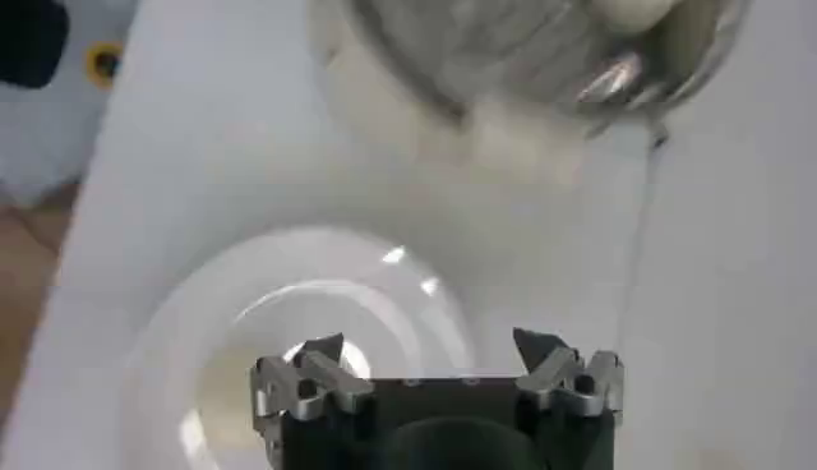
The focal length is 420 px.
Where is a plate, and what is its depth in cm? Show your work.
Pixel: (254, 321)
Opposite edges: (129, 416), (429, 269)
Size in pixels = √((429 - 129)² + (416 - 269)²) = 334 px
Actual size ≈ 27.8 cm
Depth = focal length × actual size / size in pixels = 420 × 27.8 / 334 = 35.0 cm
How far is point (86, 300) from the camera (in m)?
0.33
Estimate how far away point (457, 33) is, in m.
0.29
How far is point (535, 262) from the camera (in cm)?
48.0
